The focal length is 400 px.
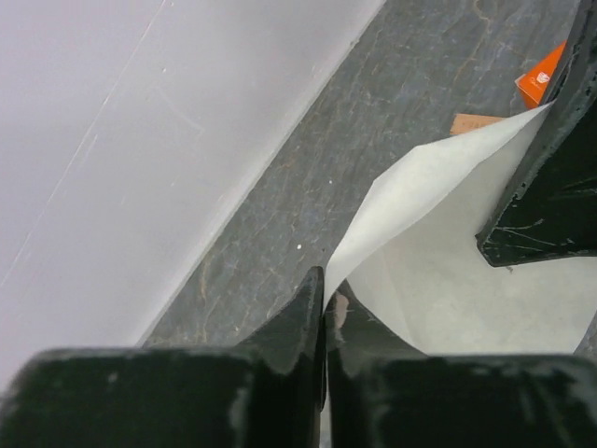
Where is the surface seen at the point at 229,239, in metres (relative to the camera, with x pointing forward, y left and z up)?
(0.660, 0.110, -0.025)

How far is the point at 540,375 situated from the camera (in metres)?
0.031

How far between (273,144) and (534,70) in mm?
386

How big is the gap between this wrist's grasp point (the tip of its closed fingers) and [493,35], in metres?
0.431

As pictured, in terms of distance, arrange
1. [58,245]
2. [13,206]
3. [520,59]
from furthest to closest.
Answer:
1. [58,245]
2. [13,206]
3. [520,59]

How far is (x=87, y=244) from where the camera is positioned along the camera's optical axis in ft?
2.005

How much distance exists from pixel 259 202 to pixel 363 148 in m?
0.191

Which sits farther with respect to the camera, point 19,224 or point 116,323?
point 116,323

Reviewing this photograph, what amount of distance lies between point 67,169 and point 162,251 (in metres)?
0.201

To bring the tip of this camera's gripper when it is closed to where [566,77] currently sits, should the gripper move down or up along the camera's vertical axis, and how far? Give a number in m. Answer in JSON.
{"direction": "up", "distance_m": 0.055}

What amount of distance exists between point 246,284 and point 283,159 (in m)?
0.196

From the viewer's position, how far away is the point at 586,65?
7.9cm

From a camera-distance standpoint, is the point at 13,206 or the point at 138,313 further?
the point at 138,313

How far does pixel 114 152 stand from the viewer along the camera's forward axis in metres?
0.549

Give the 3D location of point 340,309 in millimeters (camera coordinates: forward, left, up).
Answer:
(100, -11, -21)

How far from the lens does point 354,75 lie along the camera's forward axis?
22.34 inches

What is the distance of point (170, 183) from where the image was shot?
613 mm

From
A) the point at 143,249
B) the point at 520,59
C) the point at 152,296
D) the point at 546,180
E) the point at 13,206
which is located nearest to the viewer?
the point at 546,180

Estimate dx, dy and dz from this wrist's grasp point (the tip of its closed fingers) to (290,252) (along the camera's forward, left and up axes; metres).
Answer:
(0.416, 0.019, -0.021)

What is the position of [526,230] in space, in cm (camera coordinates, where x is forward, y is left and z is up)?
(11.6, -6.8, -0.2)

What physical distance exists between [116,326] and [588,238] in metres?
0.765

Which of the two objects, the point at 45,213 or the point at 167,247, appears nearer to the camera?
the point at 45,213

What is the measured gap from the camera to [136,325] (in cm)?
74.9

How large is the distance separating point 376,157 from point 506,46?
0.624 ft

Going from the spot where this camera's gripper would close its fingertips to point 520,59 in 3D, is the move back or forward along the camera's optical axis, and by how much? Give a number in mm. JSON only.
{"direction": "forward", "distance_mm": 266}

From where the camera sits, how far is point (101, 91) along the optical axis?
49.8 centimetres

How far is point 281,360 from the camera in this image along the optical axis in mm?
70
